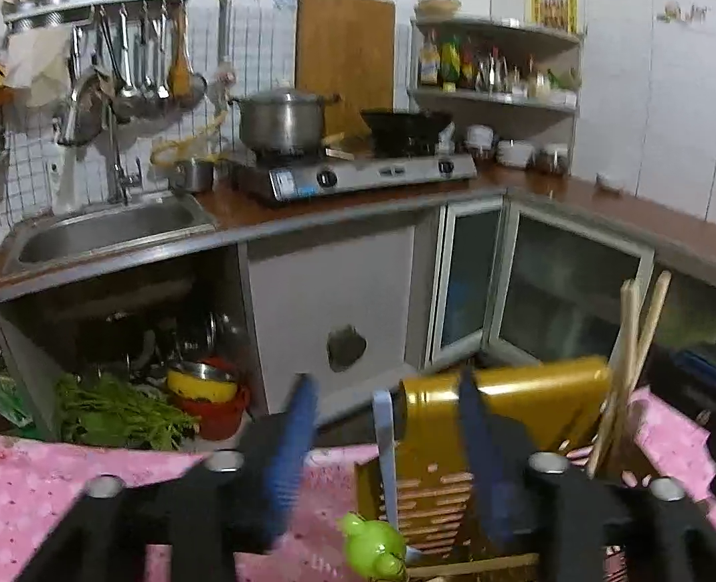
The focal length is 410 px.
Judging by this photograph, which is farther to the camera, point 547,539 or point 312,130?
point 312,130

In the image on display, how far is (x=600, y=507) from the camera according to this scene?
6.1cm

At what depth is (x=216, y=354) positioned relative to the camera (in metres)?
1.216

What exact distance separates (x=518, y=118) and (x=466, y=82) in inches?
15.05

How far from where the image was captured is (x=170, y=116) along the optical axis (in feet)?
3.663

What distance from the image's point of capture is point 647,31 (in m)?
1.089

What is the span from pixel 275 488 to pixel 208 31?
1.391 metres

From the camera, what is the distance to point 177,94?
1.035 meters

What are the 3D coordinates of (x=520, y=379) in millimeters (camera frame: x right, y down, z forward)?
(73, 40, 173)

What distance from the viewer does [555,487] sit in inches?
2.65

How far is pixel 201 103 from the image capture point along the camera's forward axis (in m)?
1.161

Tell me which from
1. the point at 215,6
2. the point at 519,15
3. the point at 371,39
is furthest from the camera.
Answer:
the point at 519,15

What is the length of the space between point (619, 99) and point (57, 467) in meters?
1.930

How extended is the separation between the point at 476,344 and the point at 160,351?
1126 millimetres

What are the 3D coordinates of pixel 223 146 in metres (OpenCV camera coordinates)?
(-0.448, -0.471, 1.253)

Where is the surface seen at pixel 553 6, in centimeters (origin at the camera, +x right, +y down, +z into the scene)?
(86.2, -128.7, 138.4)

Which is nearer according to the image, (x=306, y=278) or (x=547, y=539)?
(x=547, y=539)

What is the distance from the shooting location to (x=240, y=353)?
3.512 ft

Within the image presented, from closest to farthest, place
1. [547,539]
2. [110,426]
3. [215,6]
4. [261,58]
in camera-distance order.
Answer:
[547,539]
[110,426]
[215,6]
[261,58]

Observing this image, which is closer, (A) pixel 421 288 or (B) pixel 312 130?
(B) pixel 312 130

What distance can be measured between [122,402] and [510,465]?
1116mm

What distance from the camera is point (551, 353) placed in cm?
133.7

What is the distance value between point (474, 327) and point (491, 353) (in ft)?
0.432
